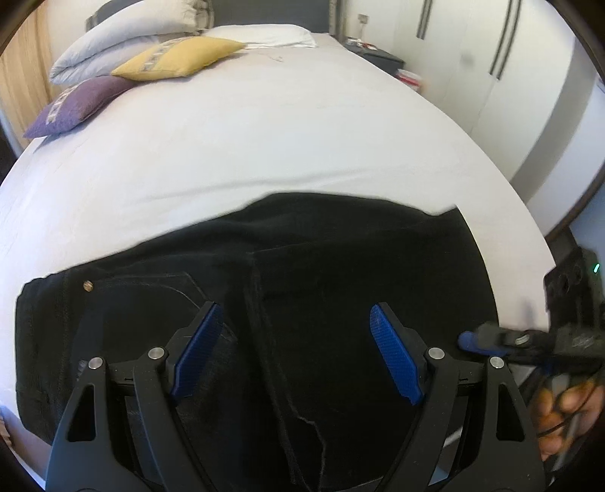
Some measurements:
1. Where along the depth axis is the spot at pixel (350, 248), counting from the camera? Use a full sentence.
The camera sees the spot at pixel (350, 248) at a depth of 20.9 centimetres.
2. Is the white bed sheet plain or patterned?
Plain
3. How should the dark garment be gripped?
Pinch the fabric at an edge
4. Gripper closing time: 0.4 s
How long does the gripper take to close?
The gripper takes 0.4 s to close.
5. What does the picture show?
A black denim garment lies on a white bed with pillows at the far end, with gripper jaws with blue pads in the foreground and a hand holding another gripper at the right.
